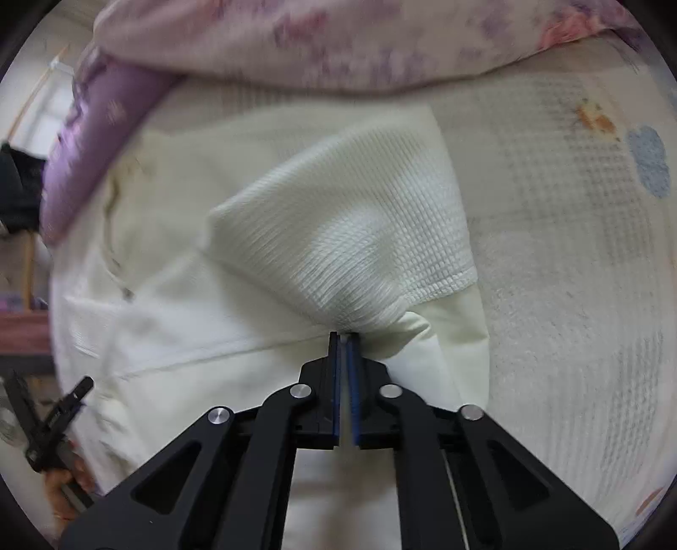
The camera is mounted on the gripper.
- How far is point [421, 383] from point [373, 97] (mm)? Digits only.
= 179
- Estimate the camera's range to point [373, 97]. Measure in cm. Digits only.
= 15.0
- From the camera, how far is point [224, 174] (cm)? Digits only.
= 18.1
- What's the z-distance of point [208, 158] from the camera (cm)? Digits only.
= 19.1
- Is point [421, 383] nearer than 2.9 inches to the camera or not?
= no
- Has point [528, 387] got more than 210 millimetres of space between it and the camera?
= no
